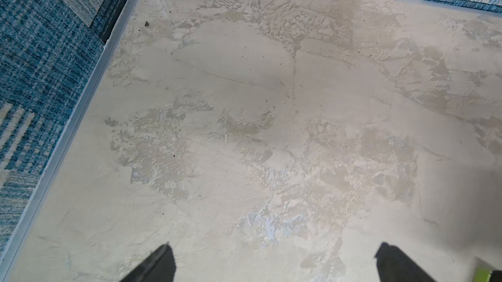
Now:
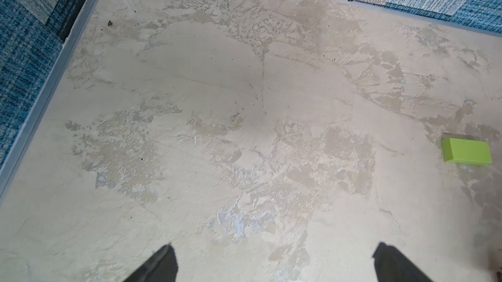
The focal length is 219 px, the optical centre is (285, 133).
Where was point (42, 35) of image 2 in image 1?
[86, 37]
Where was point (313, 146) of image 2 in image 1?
[348, 147]
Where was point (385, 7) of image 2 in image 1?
[426, 0]
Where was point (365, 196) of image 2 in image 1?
[407, 203]
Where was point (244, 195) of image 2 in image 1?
[275, 196]
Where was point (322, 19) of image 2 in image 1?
[356, 14]
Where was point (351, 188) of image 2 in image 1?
[391, 194]
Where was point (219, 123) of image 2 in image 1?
[250, 121]
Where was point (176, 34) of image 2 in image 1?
[209, 33]
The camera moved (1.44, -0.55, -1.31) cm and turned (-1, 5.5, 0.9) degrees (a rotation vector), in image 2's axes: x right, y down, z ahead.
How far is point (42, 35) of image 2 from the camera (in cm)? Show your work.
Match in image 1: (86, 37)
Lens distortion: small, but non-square pixels can throw off triangulation
Depth by eye ≈ 28.5 cm
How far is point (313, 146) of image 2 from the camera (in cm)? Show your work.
Match in image 1: (348, 147)
Lens distortion: small
With the camera's turn undone = (348, 147) rotated by (1, -5.5, -0.9) degrees = (326, 142)
Shift in x = 326 - 313 = 13 px
Pixels from centre = 326 - 285 = 41 px
Depth = (focal length × move right - pixels from centre × move ahead) / shift = (219 × 1.44 - 41 × (-1.31)) / 13 = (315.36 - (-53.71)) / 13 = 369.07 / 13 = 28.4 cm
